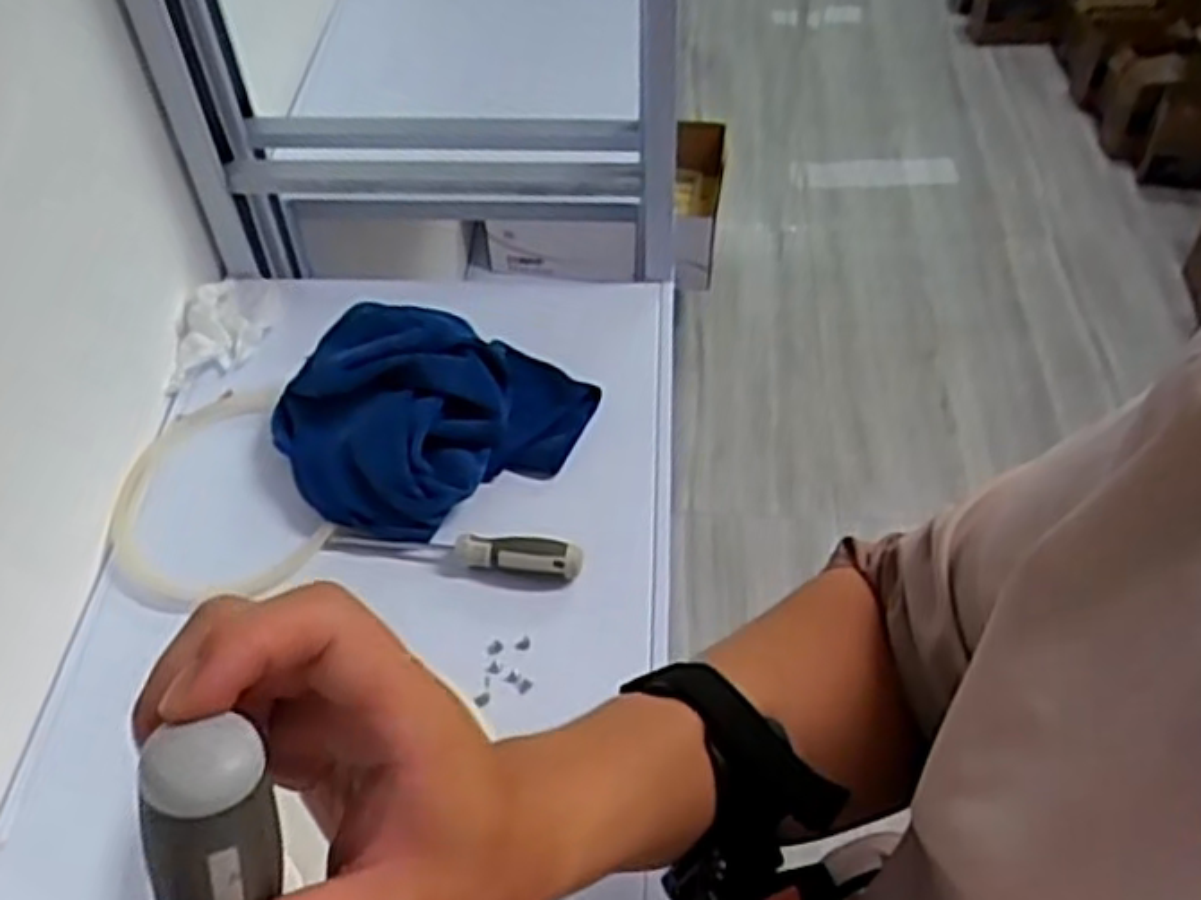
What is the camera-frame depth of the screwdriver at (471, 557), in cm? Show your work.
Edges: (332, 536), (582, 566)
Real size parallel to the image plane ≈ 18.0 cm
Apparent size = √((582 − 332)² + (566 − 536)²) = 252 px
Focal length ≈ 1080 px
Depth = focal length × real size ÷ apparent size = 1080 × 18.0 ÷ 252 = 77.1 cm
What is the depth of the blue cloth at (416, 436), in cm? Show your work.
Edges: (312, 350), (555, 474)
Real size parallel to the image plane ≈ 20.5 cm
Apparent size = √((555 − 312)² + (474 − 350)²) = 273 px
Depth = focal length × real size ÷ apparent size = 1080 × 20.5 ÷ 273 = 81.1 cm
